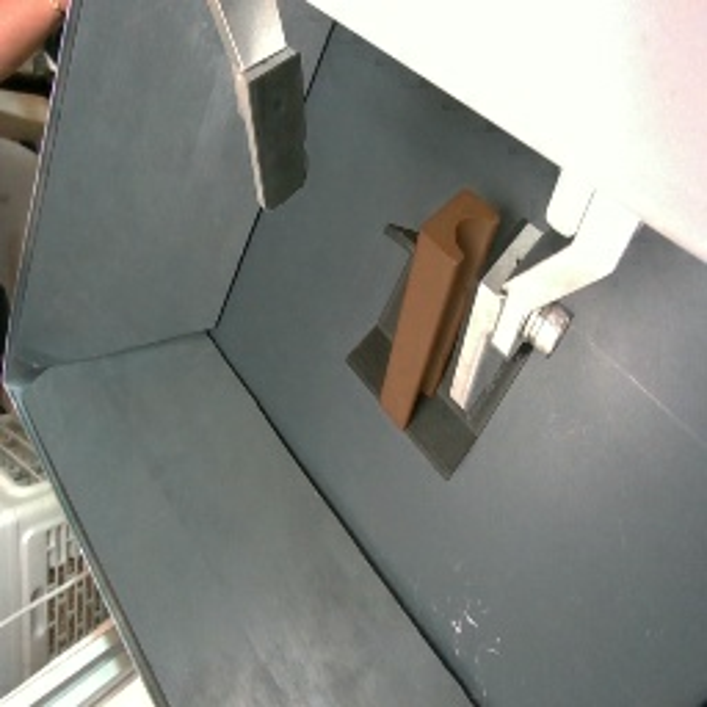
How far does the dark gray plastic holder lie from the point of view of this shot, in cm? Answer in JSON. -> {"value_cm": 44.6}
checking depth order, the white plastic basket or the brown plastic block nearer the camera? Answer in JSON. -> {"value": "brown plastic block"}
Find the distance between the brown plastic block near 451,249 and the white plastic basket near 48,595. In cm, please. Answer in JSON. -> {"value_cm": 81.7}
